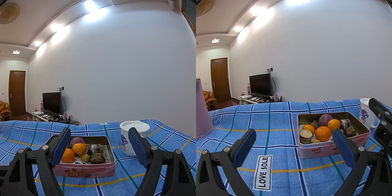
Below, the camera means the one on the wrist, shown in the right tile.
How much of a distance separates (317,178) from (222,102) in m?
4.572

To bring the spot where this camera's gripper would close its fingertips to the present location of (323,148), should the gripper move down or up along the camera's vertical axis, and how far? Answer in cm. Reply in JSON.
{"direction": "down", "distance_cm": 6.8}

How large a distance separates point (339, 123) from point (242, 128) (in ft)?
1.094

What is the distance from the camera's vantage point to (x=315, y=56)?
1246mm

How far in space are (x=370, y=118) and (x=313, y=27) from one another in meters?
1.475

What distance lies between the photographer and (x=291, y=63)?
1511mm

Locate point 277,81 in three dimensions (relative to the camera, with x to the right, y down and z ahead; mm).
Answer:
(-315, -326, 1762)

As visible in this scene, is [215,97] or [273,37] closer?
[273,37]

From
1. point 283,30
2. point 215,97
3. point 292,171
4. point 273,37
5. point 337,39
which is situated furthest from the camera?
point 215,97

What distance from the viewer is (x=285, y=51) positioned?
4.998ft

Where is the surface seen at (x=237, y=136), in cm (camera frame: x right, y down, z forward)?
(-19.7, 12.8, 25.2)

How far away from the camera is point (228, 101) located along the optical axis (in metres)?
3.409

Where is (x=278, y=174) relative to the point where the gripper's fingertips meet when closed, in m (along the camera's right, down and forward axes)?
(-0.030, 0.108, 0.004)

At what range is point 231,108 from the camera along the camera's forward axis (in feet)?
1.139

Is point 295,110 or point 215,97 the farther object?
point 215,97

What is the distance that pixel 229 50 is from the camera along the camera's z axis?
313.5 cm

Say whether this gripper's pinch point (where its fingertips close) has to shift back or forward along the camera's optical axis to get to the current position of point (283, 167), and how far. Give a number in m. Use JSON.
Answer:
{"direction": "forward", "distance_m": 0.023}

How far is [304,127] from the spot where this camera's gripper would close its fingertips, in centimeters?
13.9

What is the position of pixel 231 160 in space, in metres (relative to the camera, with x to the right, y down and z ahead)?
(-0.051, 0.050, 0.049)

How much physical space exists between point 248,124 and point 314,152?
252 mm

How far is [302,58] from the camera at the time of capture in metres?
1.369

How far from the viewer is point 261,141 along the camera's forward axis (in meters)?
0.239

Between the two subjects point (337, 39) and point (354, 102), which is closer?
point (354, 102)

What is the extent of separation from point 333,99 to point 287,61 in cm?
99.1

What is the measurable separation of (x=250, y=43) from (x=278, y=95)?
179.8cm

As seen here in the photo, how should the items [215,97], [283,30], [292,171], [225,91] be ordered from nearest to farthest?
[292,171]
[283,30]
[215,97]
[225,91]

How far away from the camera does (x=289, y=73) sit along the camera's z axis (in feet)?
5.148
